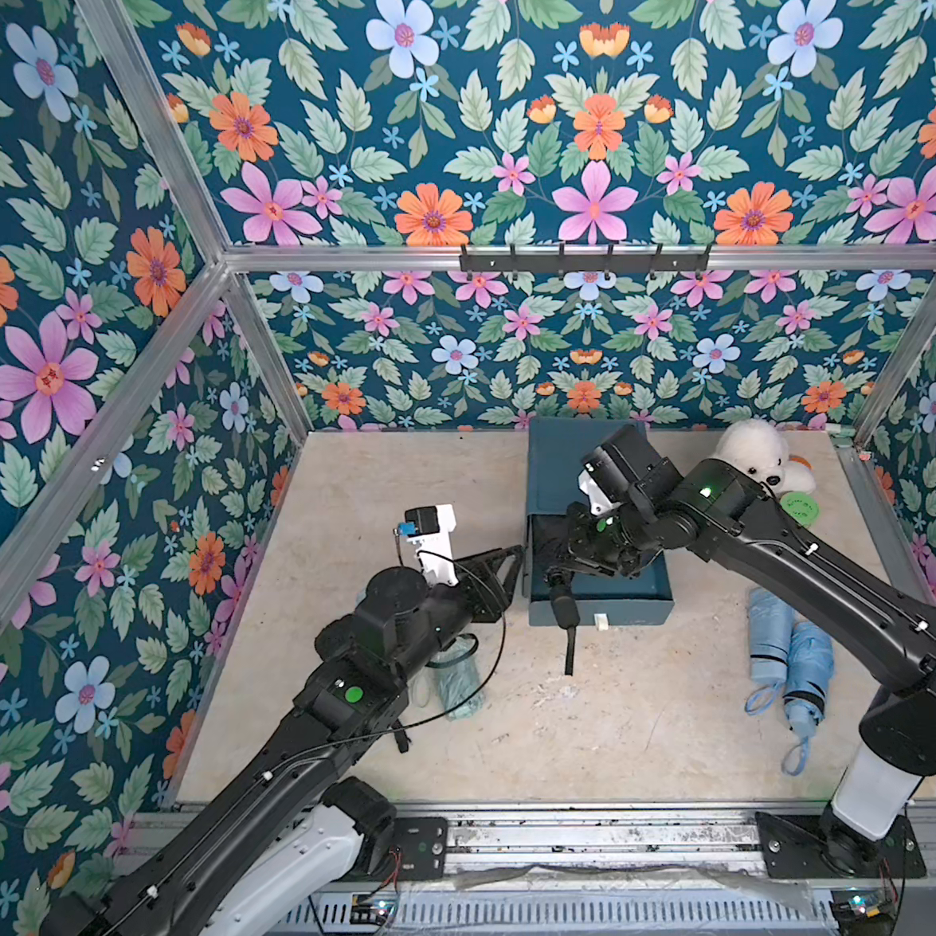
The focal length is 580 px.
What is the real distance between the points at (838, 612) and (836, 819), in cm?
34.0
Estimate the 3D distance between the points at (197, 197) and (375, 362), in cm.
37.2
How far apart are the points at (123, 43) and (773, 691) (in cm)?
121.9
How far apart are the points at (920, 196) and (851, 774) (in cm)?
83.0
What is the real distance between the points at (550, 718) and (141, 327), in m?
0.794
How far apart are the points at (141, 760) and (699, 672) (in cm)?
80.5
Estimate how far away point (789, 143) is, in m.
0.827
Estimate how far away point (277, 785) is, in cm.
47.5
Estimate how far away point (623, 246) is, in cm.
95.1
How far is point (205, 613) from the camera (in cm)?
94.6
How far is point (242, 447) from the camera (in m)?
1.055
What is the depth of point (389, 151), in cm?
83.4
